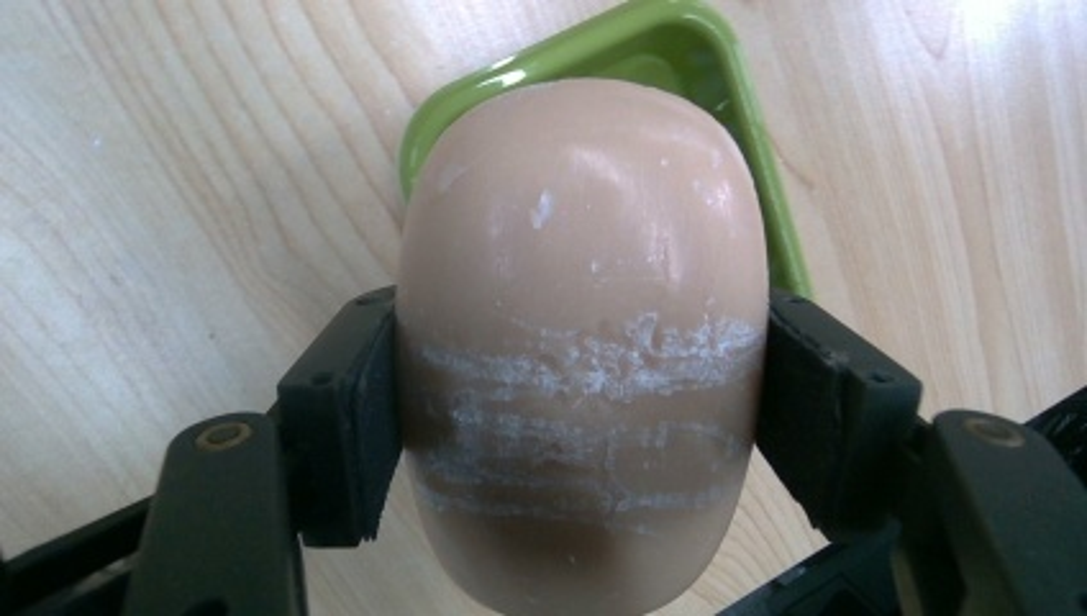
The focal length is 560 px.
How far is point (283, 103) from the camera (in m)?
0.154
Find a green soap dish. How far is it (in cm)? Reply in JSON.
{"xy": [657, 44], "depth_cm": 14.4}
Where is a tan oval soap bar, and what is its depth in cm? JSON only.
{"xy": [583, 291], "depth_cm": 6.8}
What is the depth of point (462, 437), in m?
0.076
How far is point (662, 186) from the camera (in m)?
0.069
